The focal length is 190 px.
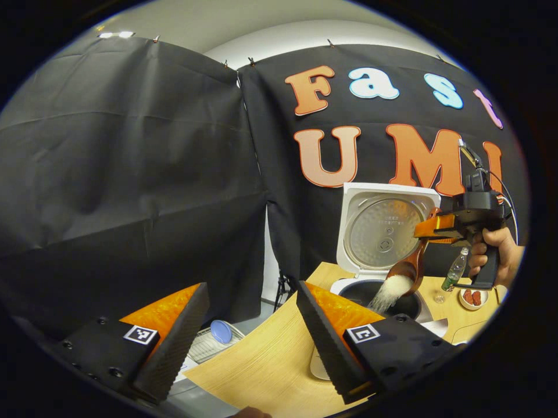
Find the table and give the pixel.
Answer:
[260,366]

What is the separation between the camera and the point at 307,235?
1068mm

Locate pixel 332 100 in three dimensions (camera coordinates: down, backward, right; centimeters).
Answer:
(-58.8, -73.1, 28.4)

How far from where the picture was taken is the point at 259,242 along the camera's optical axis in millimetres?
1086

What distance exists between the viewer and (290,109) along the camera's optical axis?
0.879m

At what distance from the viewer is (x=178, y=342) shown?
0.207 feet

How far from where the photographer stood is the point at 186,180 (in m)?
0.608

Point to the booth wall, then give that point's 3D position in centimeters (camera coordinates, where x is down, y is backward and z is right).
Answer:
[121,174], at (-11.5, -37.5, -43.6)

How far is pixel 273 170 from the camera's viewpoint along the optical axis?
3.388 feet

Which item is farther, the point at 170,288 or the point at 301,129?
the point at 301,129

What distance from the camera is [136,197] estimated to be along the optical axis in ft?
1.385

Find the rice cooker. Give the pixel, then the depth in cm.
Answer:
(382,229), 38.4 cm

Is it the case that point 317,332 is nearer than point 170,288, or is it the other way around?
point 317,332

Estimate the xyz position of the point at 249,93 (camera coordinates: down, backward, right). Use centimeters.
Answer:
(-84.0, -97.0, -15.6)

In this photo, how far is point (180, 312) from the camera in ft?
0.283

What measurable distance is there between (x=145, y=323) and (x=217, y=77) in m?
1.228

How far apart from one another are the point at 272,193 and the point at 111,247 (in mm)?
865

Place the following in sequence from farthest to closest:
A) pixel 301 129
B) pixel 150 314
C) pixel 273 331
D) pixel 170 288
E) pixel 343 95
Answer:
pixel 301 129 → pixel 343 95 → pixel 170 288 → pixel 273 331 → pixel 150 314

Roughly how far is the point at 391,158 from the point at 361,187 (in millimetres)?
447

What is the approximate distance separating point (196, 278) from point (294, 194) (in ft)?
2.349
